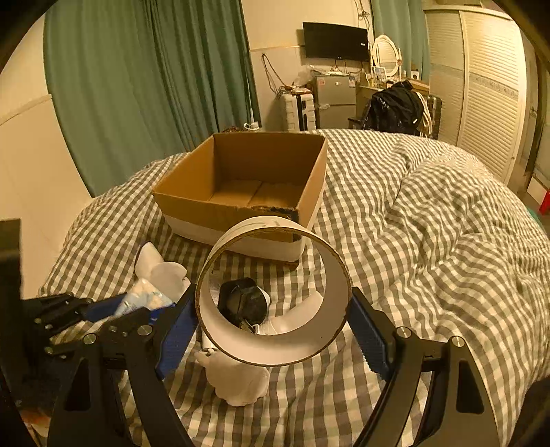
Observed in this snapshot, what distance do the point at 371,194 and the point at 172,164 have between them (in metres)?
0.49

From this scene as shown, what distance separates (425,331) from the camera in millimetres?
164

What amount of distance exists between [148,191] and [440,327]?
21.60 inches

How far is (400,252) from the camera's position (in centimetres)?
24.8

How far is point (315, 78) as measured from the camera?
153.8cm

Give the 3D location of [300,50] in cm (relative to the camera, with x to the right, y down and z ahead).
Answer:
(26.9, -186.8, 159.0)

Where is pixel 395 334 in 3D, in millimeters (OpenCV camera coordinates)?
(48, 41, 67)

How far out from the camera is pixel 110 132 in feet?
2.86

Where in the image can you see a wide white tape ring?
(275, 340)

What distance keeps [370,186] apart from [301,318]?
285mm

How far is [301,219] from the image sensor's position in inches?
8.90

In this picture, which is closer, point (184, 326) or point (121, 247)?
point (184, 326)

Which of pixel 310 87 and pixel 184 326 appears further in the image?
pixel 310 87

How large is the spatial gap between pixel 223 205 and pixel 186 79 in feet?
7.58

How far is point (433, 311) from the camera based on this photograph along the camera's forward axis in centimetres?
18.0

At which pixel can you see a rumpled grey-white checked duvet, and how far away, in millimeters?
(430, 224), 257 millimeters

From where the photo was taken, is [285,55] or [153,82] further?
[285,55]

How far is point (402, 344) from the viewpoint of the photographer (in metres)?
0.06

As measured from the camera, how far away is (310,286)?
0.867ft
